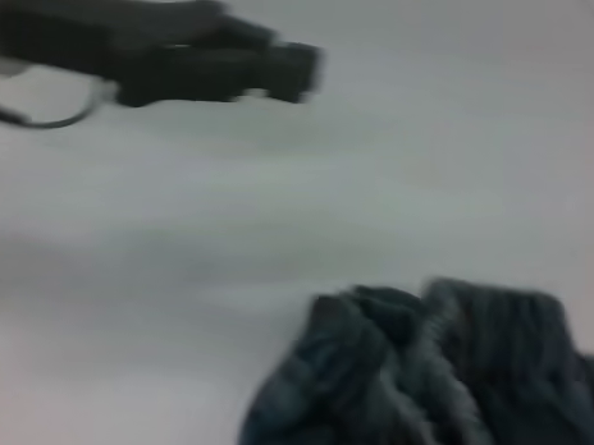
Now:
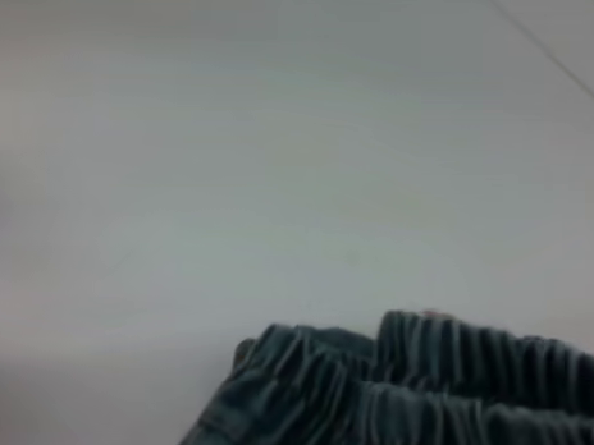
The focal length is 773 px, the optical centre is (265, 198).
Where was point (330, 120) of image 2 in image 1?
[388, 94]
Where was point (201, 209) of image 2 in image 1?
[282, 183]
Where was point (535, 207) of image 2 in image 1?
[561, 169]
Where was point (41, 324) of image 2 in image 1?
[171, 282]
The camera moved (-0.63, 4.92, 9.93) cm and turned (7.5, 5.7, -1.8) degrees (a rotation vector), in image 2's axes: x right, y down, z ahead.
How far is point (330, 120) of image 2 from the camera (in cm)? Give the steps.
Same point in image 1: (388, 94)
Lens distortion: small
Corrected for the turn = (388, 94) rotated by (-7.5, -5.7, 1.8) degrees = (311, 199)
Disparity in y = 199 - 120 = 79 px
Pixels from centre = 199 - 198 = 1 px
Depth = (focal length × move down - pixels from centre × move ahead) / disparity = (773 × 4.92 - 1 × 9.93) / 79 = (3803.16 - 9.93) / 79 = 3793.23 / 79 = 48.0 cm
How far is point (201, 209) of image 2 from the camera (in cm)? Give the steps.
Same point in image 1: (282, 183)
Lens distortion: small
Corrected for the turn = (282, 183) rotated by (-7.5, -5.7, 1.8) degrees = (204, 284)
Disparity in y = 284 - 209 = 75 px
Pixels from centre = 284 - 198 = 86 px
Depth = (focal length × move down - pixels from centre × move ahead) / disparity = (773 × 4.92 - 86 × 9.93) / 75 = (3803.16 - 853.98) / 75 = 2949.18 / 75 = 39.3 cm
